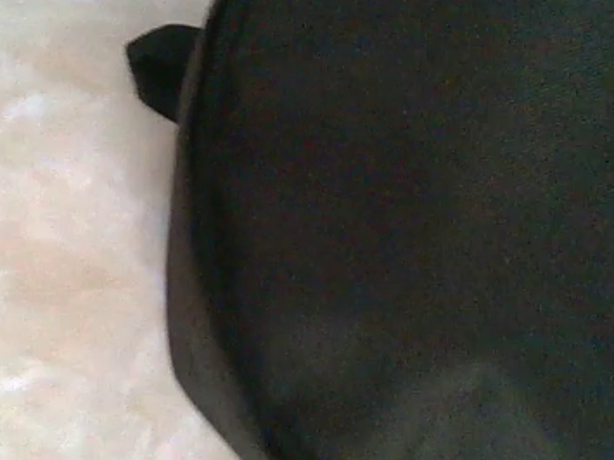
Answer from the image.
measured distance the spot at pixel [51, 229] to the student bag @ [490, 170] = 16.3 centimetres.
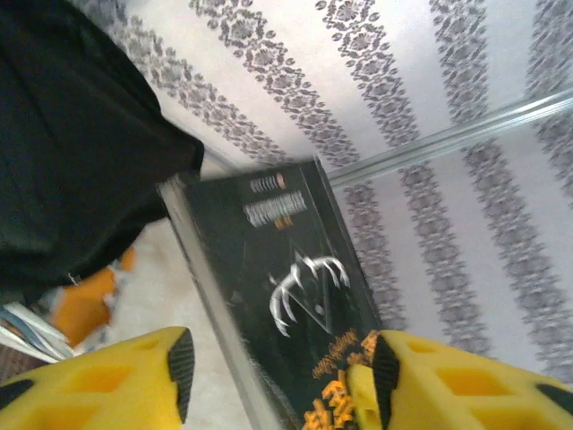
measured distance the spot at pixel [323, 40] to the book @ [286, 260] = 41.4 centimetres.
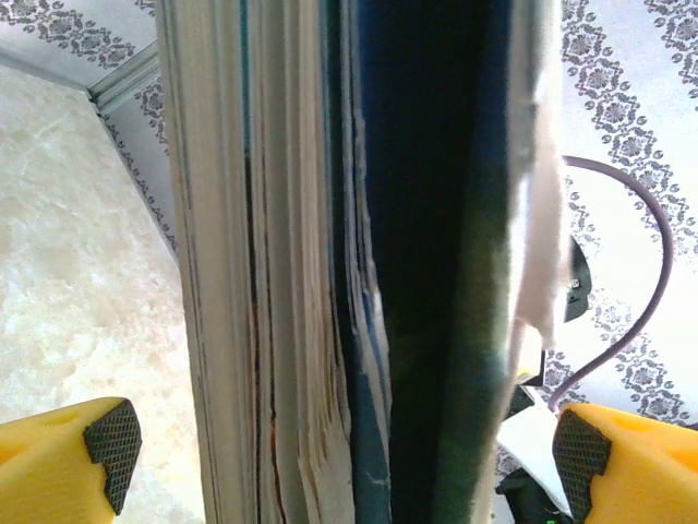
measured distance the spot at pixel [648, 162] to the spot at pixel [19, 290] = 86.5 centimetres.
